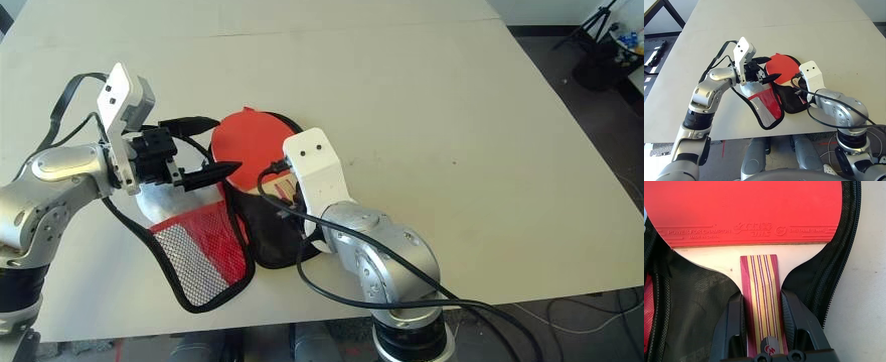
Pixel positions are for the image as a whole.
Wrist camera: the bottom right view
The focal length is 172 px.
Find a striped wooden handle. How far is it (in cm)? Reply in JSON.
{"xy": [760, 285], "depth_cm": 11.1}
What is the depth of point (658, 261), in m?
0.136
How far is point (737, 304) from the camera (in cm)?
10.1
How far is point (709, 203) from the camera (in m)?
0.107
